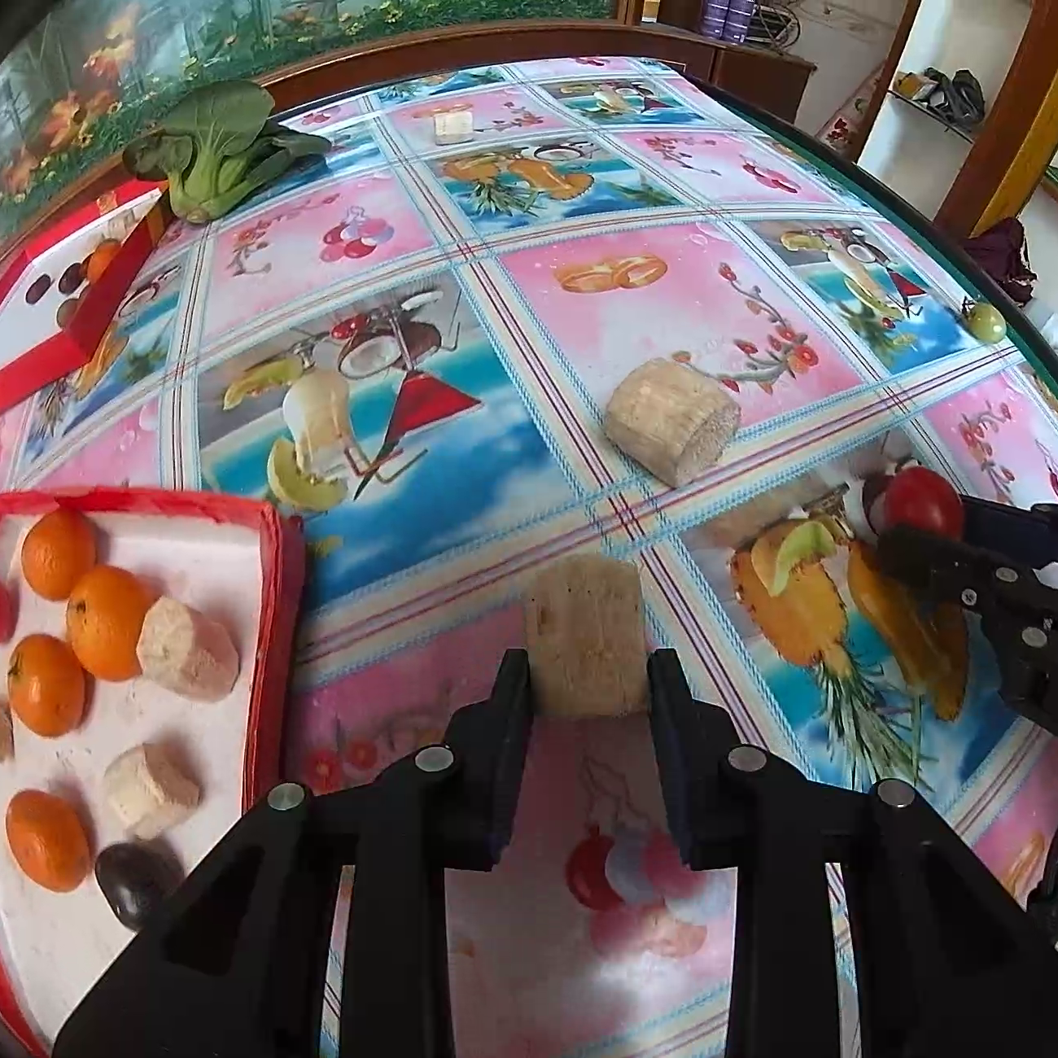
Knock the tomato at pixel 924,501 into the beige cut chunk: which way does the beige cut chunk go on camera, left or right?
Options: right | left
left
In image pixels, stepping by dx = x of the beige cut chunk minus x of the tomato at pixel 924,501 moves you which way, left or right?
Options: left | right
left
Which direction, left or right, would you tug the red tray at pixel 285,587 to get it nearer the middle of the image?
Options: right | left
right
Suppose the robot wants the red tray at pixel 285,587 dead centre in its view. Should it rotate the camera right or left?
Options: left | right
left
